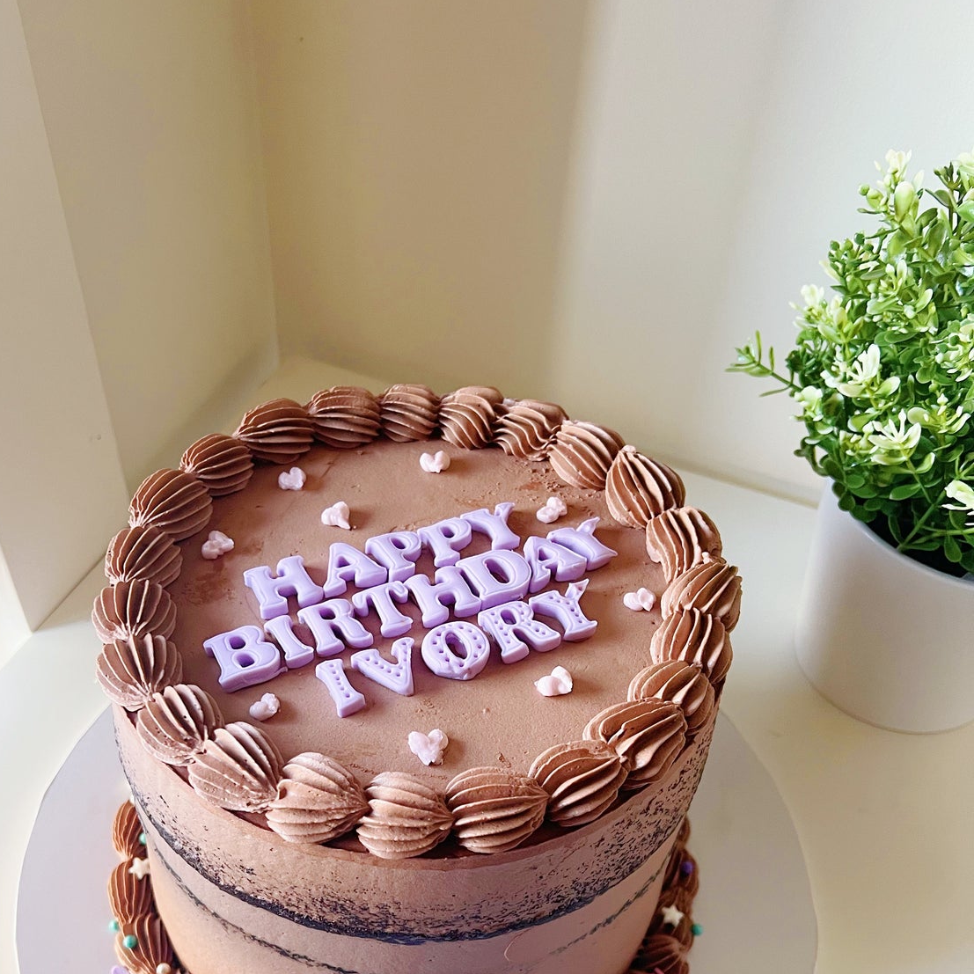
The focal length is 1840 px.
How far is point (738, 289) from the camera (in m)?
0.65
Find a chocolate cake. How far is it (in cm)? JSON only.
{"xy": [413, 752], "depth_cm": 46.9}
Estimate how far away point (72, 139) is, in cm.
59.1
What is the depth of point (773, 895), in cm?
56.1
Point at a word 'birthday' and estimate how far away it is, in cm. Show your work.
Pixel: (438, 601)
Opposite edges: (204, 649), (612, 556)
Apparent size = sqrt((612 - 204)^2 + (649 - 556)^2) = 418 px
Physical size ≈ 11.4 cm
Distance from the camera = focal length * physical size / apparent size = 1840 * 11.4 / 418 = 50.2 cm
